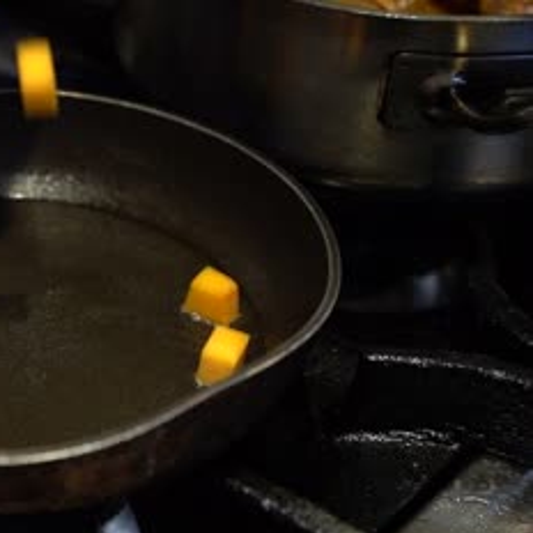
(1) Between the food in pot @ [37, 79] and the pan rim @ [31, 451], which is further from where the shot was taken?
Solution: the food in pot
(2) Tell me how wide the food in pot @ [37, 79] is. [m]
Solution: 0.016 m
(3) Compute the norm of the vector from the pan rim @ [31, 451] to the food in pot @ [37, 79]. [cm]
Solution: 25.1 cm
